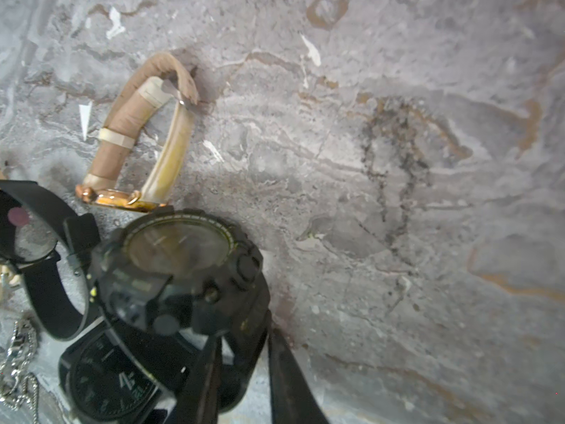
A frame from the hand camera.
What depth would a depth sensor at the camera report for the tan-strapped watch @ x=147, y=92?
Answer:
The depth is 4.3 inches.
Depth estimate for the chunky black digital watch @ x=175, y=278, please.
Answer:
That's 2.8 inches.
Quick question, how long is the tan-strapped watch @ x=147, y=92?
Answer:
About 2.5 inches, I think.
